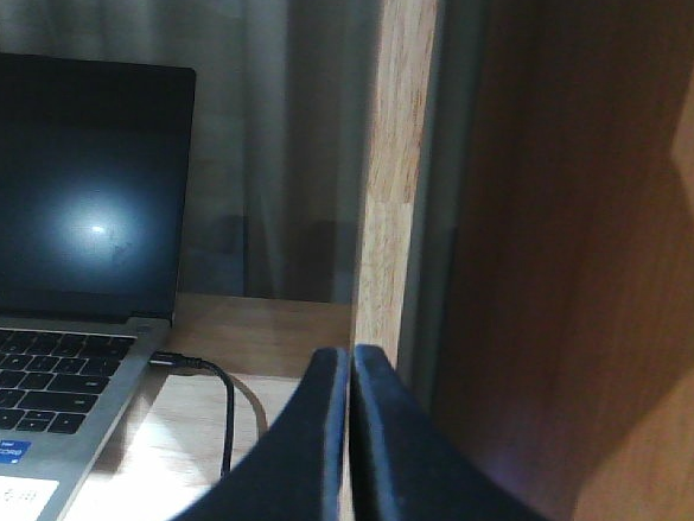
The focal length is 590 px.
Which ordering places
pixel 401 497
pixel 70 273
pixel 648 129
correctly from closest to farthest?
pixel 401 497 → pixel 648 129 → pixel 70 273

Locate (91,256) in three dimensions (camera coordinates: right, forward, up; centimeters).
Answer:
(-20.9, 48.6, 0.3)

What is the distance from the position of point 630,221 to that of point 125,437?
34.1 cm

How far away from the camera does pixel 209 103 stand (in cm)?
57.7

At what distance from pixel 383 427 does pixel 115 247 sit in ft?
1.476

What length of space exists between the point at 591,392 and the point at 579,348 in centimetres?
3.2

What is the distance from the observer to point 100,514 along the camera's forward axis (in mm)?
320

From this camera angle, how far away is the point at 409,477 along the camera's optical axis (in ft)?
0.241

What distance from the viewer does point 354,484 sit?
0.103 meters

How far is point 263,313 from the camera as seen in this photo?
1.769 ft

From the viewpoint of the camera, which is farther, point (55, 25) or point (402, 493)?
point (55, 25)

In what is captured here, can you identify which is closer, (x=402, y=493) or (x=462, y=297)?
(x=402, y=493)

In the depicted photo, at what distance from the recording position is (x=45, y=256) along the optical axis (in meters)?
0.481

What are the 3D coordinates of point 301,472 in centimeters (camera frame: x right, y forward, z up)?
(-0.6, 7.5, -2.6)

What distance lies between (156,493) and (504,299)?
0.356 meters

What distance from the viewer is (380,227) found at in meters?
0.223

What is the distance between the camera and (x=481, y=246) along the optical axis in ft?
2.149

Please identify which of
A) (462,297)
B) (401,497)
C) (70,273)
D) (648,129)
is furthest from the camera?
(462,297)

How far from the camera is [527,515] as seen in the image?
0.213 feet

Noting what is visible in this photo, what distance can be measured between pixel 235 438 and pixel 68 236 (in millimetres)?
229

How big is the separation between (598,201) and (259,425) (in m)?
0.275

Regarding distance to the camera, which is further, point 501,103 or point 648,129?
point 501,103

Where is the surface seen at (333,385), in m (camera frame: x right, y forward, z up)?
(-0.002, 0.099, -0.021)
